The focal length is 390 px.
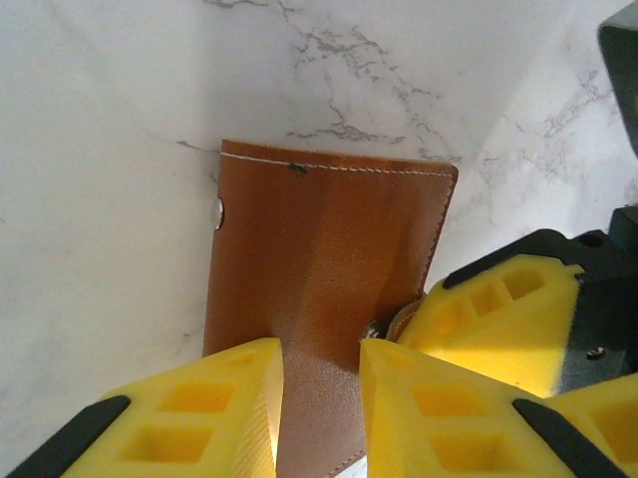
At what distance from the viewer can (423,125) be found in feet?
0.43

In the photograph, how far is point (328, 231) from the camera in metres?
0.09

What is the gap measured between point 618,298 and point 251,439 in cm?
10.3

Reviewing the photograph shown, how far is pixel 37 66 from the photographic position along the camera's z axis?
0.06m

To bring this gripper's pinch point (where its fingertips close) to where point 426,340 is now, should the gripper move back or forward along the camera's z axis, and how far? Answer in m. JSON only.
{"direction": "forward", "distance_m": 0.022}

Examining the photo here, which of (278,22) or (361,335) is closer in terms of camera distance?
(278,22)

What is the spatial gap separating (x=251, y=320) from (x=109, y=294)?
0.03 meters

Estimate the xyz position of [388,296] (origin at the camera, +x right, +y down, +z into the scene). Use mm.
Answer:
(22, 18, 122)

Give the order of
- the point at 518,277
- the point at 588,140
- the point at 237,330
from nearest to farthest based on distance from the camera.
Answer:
the point at 237,330 → the point at 518,277 → the point at 588,140

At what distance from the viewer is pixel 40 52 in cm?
6.2

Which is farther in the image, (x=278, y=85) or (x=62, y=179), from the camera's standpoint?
(x=278, y=85)

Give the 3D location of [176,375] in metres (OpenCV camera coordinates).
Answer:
(-0.026, 0.026, 0.072)

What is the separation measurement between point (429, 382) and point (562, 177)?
0.729 feet

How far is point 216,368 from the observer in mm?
75

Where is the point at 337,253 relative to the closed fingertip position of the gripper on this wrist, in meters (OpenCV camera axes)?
(0.004, -0.026, 0.004)

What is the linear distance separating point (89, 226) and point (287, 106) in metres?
0.05

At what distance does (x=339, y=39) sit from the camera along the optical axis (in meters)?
0.10

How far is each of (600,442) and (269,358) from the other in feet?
0.23

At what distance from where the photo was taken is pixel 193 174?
8.4cm

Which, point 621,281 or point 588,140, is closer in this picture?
point 621,281

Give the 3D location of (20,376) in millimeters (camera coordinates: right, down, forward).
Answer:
(-56, 26, 72)

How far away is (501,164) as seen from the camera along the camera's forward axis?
0.18 metres

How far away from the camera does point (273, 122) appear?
93 mm

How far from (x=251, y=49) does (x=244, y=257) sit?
0.04 metres

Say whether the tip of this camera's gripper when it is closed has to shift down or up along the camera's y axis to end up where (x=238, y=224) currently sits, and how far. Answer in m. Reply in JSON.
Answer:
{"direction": "up", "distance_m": 0.032}

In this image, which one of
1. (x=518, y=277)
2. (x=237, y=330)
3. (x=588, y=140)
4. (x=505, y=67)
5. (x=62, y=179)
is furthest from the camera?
(x=588, y=140)

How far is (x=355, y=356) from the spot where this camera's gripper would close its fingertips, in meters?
0.03
